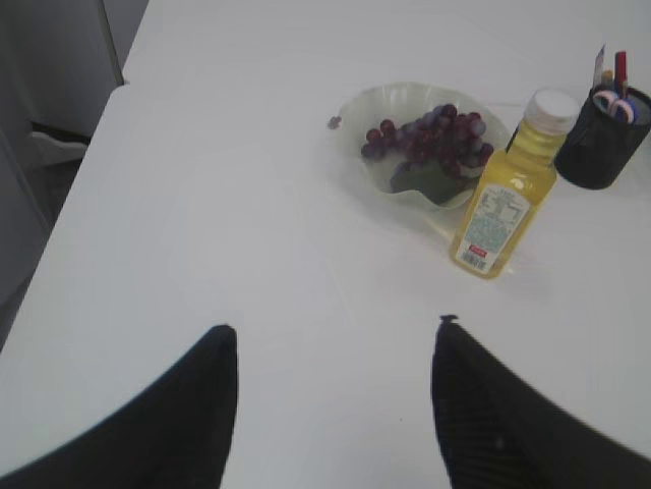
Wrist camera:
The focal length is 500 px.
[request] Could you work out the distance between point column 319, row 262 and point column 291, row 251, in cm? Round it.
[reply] Roughly 3 centimetres in a straight line.
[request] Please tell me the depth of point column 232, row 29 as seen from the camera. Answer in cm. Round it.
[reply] Somewhere near 80 centimetres.
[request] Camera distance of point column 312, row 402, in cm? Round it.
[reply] 44 centimetres from the camera.
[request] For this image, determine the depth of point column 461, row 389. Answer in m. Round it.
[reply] That's 0.10 metres.
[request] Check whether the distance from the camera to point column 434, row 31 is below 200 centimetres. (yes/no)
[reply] yes
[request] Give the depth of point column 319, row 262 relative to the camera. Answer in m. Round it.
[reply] It's 0.53 metres away.
